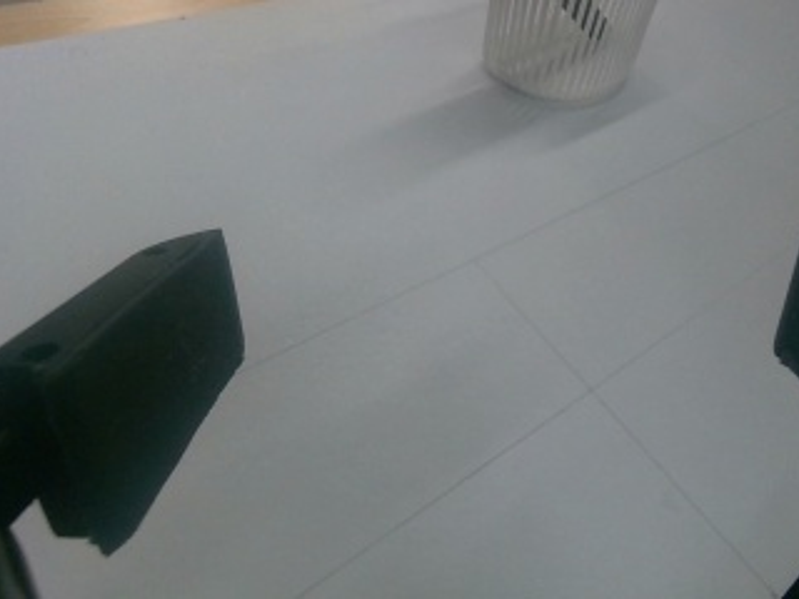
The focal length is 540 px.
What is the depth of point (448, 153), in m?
0.34
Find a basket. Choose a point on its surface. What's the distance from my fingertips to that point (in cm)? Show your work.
Where the fingertips would meet: at (498, 276), depth ≈ 10.8 cm
Basket: at (565, 48), depth ≈ 35.3 cm
Ahead = object depth - fingertip depth = 35.3 - 10.8 = 24.5 cm
Right of the fingertips ≈ 5.5 cm
Down from the fingertips ≈ -16.0 cm
Total distance = √(ahead² + right² + down²) = √(24.5² + 5.5² + (-16.0)²) = 29.8 cm
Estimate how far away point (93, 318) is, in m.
0.06
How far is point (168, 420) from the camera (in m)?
0.07
